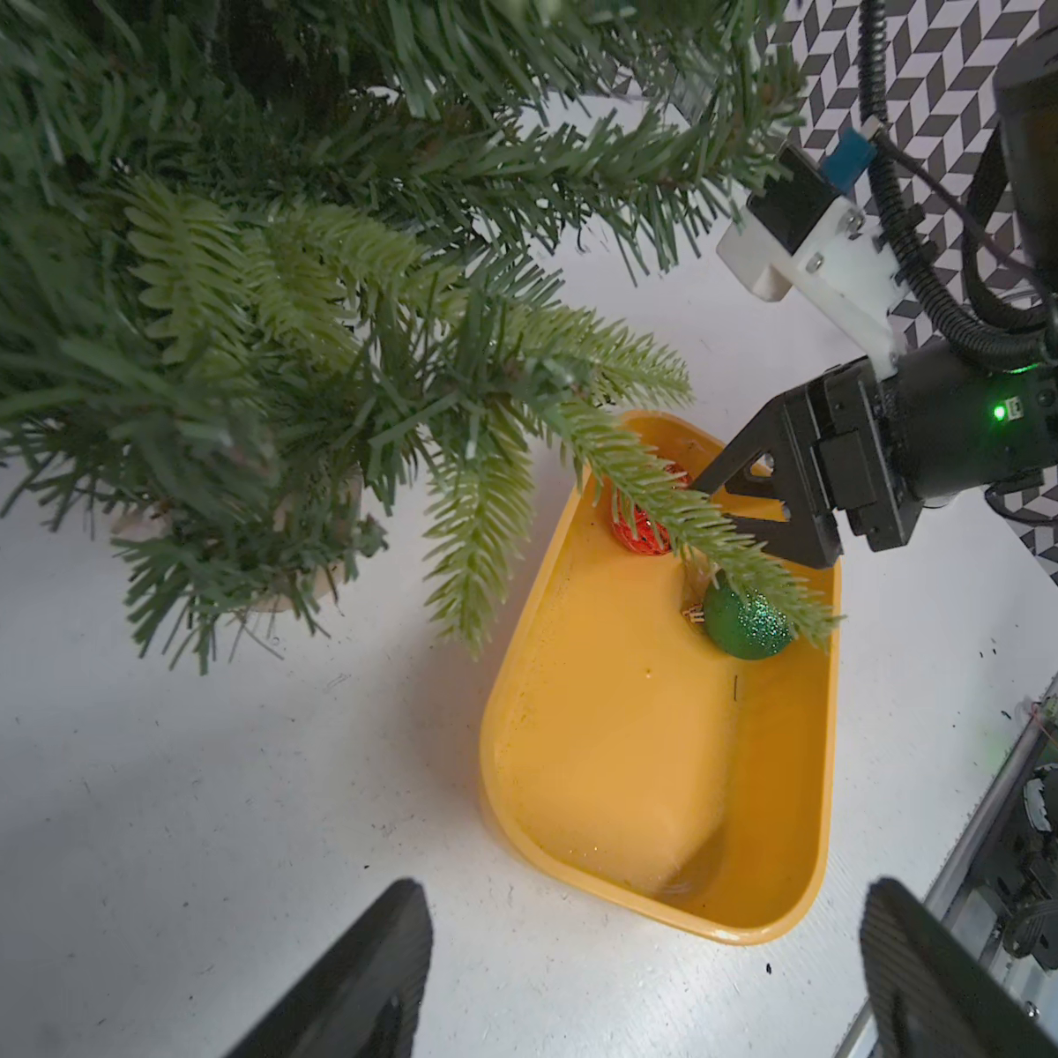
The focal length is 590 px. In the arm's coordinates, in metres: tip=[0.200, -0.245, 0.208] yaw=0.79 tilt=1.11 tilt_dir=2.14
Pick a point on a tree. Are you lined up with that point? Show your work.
Tree: at (137, 248)
Going straight down, the gripper lands at: (404, 939)
Error right in the picture ≈ -0.088 m
Error up in the picture ≈ 0.076 m
Picture right, in the arm's axes = (cos(yaw), sin(yaw)) = (cos(0.79), sin(0.79)) = (0.704, 0.710)
Picture up, in the arm's axes = (-sin(yaw), cos(yaw)) = (-0.710, 0.704)
Move = error right × picture right + error up × picture up = -0.088 × (0.704, 0.710) + 0.076 × (-0.710, 0.704) = (-0.116, -0.009) m
Target = tip + move = (0.200, -0.245) + (-0.116, -0.009) = (0.084, -0.254) m
Length of the move = √((-0.116)² + (-0.009)²) = 0.116 m
Lined up (within 0.02 m)? 0.116 ≥ 0.02, so no
